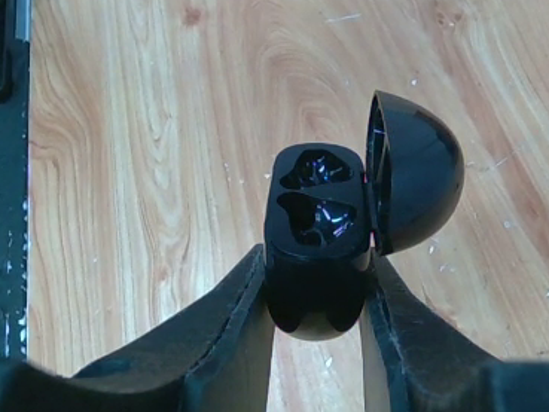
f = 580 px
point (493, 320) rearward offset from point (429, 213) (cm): 16
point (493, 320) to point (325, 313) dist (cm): 18
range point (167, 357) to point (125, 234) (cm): 26
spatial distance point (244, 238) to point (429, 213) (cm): 21
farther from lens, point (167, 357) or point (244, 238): point (244, 238)
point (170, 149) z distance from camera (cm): 35
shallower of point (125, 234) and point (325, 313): point (325, 313)
